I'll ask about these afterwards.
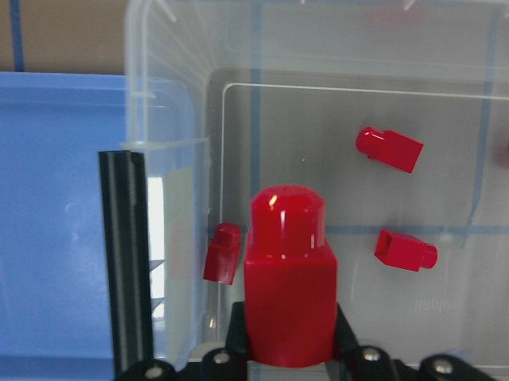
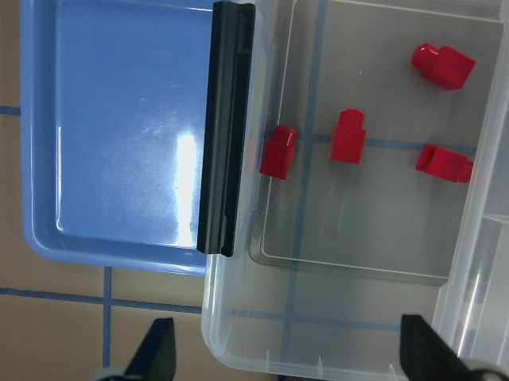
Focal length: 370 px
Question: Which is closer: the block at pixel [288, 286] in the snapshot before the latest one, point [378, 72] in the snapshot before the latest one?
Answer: The block at pixel [288, 286] in the snapshot before the latest one is nearer the lens.

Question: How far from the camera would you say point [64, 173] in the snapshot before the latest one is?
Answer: I'd say 39.4 centimetres.

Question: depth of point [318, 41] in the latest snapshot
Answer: About 41.6 centimetres.

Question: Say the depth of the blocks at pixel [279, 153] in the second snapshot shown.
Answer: It's roughly 40.5 centimetres from the lens.

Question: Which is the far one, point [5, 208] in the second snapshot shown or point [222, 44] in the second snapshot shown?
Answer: I'd go with point [5, 208] in the second snapshot shown.

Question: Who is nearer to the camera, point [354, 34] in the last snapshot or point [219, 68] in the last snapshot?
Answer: Point [219, 68] in the last snapshot, by the look of it.

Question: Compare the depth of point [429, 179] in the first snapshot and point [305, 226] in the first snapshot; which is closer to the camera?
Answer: Closer: point [305, 226] in the first snapshot

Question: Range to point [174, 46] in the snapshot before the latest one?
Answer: Estimated at 26.6 centimetres.

